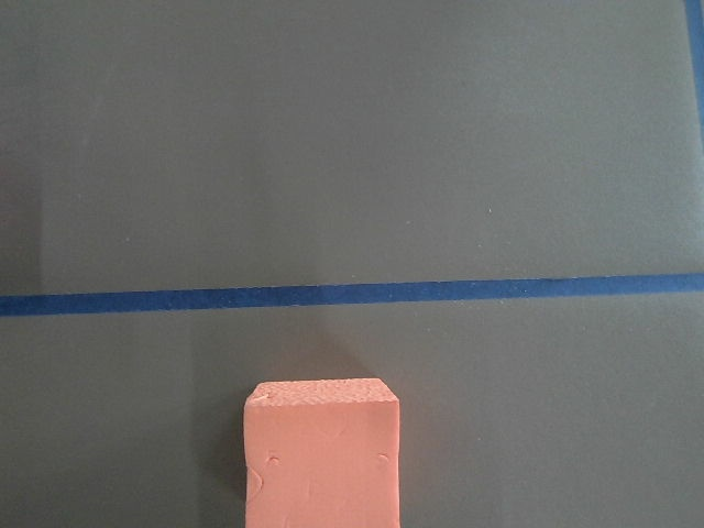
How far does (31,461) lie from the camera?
239 mm

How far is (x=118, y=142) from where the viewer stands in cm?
25.5

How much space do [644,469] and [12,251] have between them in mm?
332

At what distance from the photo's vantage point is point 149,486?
241 mm

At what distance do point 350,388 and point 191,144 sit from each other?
144 mm

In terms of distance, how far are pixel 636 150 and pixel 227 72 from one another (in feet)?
0.721

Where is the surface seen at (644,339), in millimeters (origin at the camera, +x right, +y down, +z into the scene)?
(152, 38, 266)

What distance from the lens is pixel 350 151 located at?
26.3 centimetres

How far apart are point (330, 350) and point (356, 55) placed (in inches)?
6.02

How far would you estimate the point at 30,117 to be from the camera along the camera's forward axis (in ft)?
0.829

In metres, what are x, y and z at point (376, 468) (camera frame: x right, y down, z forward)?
(0.009, 0.076, 0.194)

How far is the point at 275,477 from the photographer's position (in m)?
0.192

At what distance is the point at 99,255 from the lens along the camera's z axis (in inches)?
9.81

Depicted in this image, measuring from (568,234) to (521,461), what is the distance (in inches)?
4.64

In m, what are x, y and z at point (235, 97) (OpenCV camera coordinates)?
(-0.059, -0.087, 0.261)

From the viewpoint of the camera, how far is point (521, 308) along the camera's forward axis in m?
0.262

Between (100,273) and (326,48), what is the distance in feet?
0.527

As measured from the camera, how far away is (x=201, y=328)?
0.819 feet

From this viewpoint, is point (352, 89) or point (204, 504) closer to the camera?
point (204, 504)
